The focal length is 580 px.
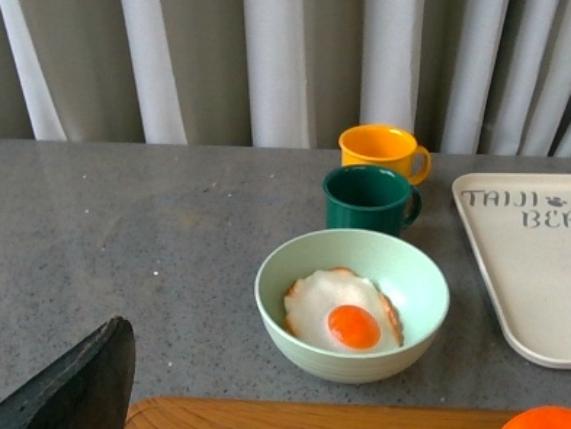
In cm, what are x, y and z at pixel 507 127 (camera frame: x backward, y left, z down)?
(-66.4, -25.9, -10.2)

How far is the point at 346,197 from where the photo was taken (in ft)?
1.69

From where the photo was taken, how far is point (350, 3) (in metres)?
0.62

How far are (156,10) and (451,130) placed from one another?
35.7cm

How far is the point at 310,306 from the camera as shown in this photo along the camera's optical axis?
412mm

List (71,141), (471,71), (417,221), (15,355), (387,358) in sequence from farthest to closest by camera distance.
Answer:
(71,141) > (471,71) > (417,221) > (15,355) > (387,358)

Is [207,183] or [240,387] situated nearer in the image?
[240,387]

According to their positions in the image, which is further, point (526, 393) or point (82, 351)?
point (526, 393)

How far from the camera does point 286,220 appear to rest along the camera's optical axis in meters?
0.56

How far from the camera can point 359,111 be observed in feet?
2.33

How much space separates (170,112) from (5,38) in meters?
0.21

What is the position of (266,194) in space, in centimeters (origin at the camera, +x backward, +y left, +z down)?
(-60.8, 1.9, -2.1)

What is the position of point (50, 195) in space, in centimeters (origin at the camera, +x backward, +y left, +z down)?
(-61.1, 24.4, -1.9)

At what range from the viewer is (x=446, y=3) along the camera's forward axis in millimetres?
610

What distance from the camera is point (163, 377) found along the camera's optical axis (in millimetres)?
398

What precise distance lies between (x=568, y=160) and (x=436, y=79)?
0.19m

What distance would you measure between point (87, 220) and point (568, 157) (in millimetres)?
548

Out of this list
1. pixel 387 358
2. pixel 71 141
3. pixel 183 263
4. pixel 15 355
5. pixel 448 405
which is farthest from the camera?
pixel 71 141

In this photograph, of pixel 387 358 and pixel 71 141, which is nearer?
pixel 387 358

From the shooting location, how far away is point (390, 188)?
505 millimetres

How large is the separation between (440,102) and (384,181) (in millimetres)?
223

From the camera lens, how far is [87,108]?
71.0cm

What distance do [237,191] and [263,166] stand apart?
0.06 m
